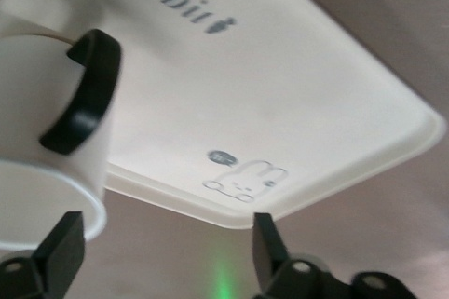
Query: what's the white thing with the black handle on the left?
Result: It's a white cup or mug with a black handle.
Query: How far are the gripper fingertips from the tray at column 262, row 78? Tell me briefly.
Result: Estimated at 12 centimetres.
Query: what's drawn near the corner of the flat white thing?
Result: It has a simple outline drawing of a cartoon animal with a dark speech bubble above it.
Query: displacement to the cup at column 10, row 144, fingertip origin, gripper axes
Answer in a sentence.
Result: The fingertips need to go 6 centimetres to the left, 5 centimetres up and 1 centimetre back.
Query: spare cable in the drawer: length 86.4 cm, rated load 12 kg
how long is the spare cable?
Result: The spare cable is 86.4 cm long.
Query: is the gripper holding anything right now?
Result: No, there's nothing between the gripper's fingers.
